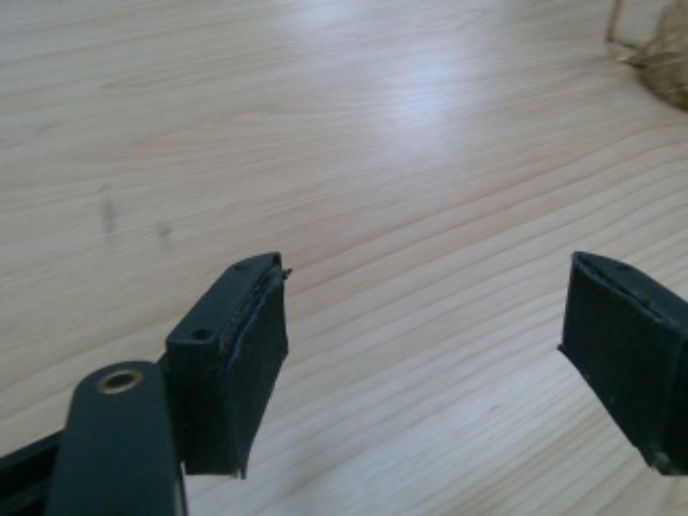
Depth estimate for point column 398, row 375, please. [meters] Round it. 0.16 meters
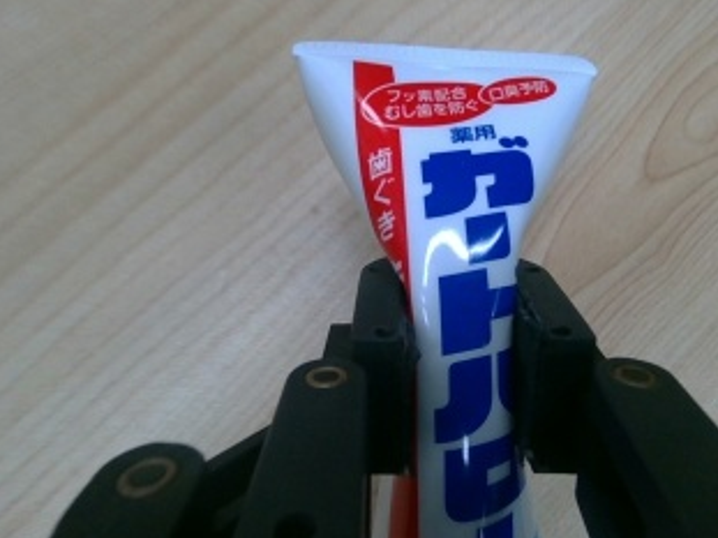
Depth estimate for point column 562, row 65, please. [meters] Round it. 0.09 meters
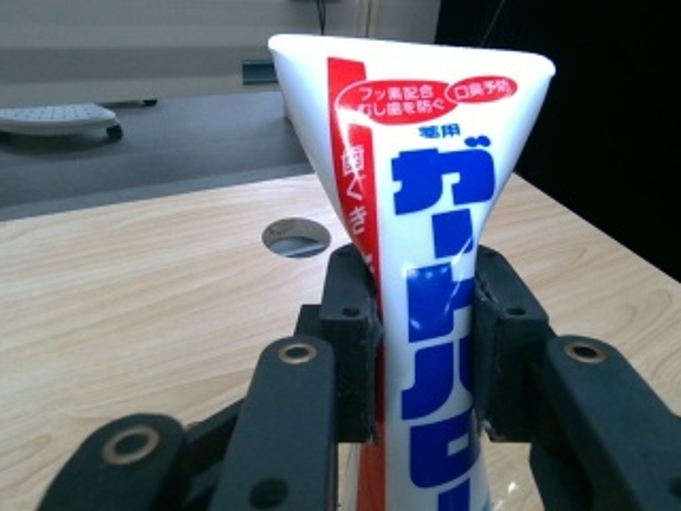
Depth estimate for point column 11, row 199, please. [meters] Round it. 1.39 meters
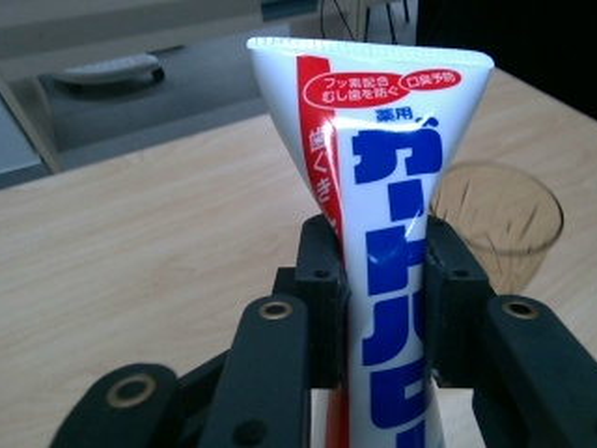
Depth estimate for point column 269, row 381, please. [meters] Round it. 0.05 meters
